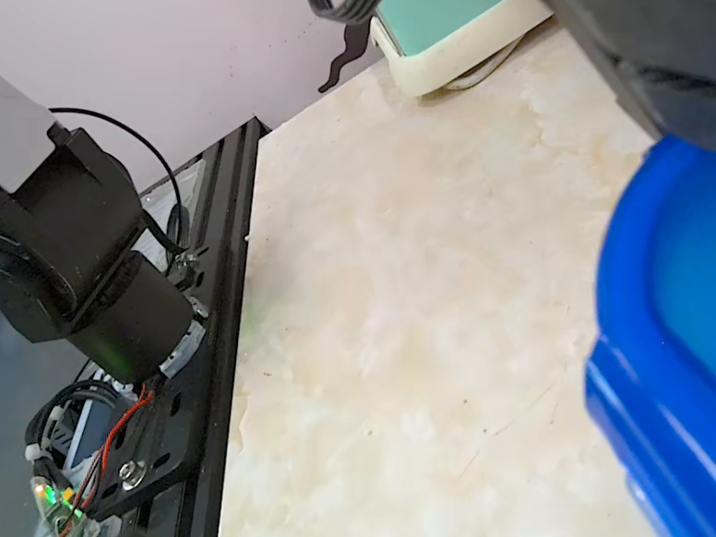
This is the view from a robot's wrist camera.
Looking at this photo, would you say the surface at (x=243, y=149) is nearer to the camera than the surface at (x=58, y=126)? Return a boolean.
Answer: False
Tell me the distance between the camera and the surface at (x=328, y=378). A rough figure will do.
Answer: Close to 34 centimeters.
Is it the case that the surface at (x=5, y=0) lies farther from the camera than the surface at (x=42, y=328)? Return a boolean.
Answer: True
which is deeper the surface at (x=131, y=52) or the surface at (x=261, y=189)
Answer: The surface at (x=131, y=52).
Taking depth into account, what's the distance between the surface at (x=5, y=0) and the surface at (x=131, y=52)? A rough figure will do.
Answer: Roughly 12 centimeters.
